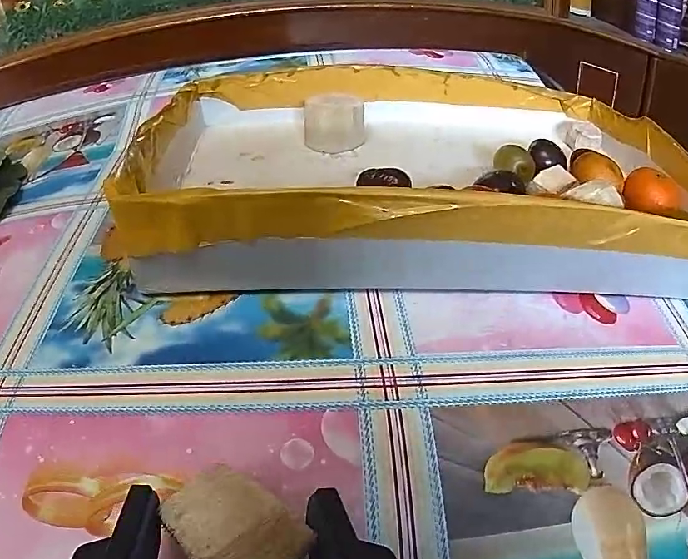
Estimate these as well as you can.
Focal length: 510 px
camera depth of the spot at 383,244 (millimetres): 186
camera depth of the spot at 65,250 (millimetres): 234
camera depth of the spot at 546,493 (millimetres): 137
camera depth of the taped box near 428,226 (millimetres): 180
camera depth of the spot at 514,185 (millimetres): 247
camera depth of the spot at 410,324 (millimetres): 192
